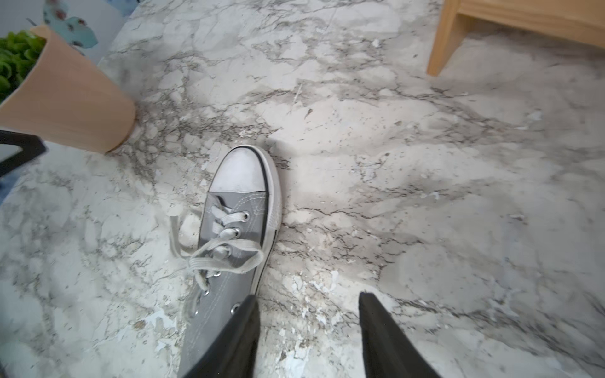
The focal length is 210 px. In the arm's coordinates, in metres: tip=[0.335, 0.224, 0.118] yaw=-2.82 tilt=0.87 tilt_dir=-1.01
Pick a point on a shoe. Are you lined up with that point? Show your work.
Shoe: at (242, 208)
Where the gripper would land if lowered straight down: (337, 291)
Error right in the picture ≈ -0.081 m
Error up in the picture ≈ 0.068 m
Picture right, in the arm's axes = (cos(yaw), sin(yaw)) = (cos(-2.82), sin(-2.82)) = (-0.949, -0.316)
Picture up, in the arm's axes = (-sin(yaw), cos(yaw)) = (0.316, -0.949)
Move = error right × picture right + error up × picture up = -0.081 × (-0.949, -0.316) + 0.068 × (0.316, -0.949) = (0.098, -0.039) m
New position = tip + move = (0.335, 0.224) + (0.098, -0.039) = (0.433, 0.185) m
Distance to move = √(0.098² + (-0.039)²) = 0.105 m
Lined up (within 0.02 m)? 0.105 ≥ 0.02, so no
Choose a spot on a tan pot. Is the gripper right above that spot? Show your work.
Tan pot: at (68, 105)
Where the gripper would land if lowered straight down: (337, 291)
Error right in the picture ≈ -0.334 m
Error up in the picture ≈ 0.205 m
Picture right, in the arm's axes = (cos(yaw), sin(yaw)) = (cos(-2.82), sin(-2.82)) = (-0.949, -0.316)
Picture up, in the arm's axes = (-sin(yaw), cos(yaw)) = (0.316, -0.949)
Move = error right × picture right + error up × picture up = -0.334 × (-0.949, -0.316) + 0.205 × (0.316, -0.949) = (0.382, -0.089) m
New position = tip + move = (0.335, 0.224) + (0.382, -0.089) = (0.717, 0.135) m
Distance to move = √(0.382² + (-0.089)²) = 0.392 m
Lined up (within 0.02 m)? 0.392 ≥ 0.02, so no
